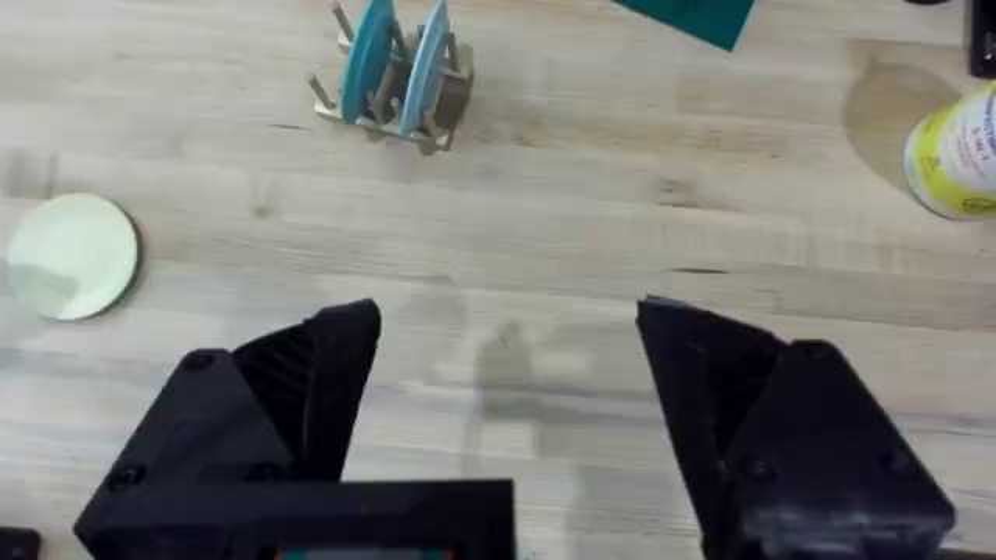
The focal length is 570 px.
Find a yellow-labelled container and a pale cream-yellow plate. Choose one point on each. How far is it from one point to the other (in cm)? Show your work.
Yellow-labelled container: at (951, 148), depth ≈ 46.2 cm
Pale cream-yellow plate: at (70, 255), depth ≈ 51.9 cm
Difference across the image ≈ 76.5 cm
Depth difference = 51.9 - 46.2 = 5.7 cm
Distance = sqrt(difference across the image^2 + depth difference^2) = sqrt(76.5^2 + 5.7^2) = 76.7 cm
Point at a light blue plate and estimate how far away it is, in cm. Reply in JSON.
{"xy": [420, 70], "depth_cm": 42.3}
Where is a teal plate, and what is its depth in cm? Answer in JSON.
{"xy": [369, 58], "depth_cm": 44.5}
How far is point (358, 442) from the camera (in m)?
0.496
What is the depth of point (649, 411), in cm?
49.7
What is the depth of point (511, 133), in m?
0.532
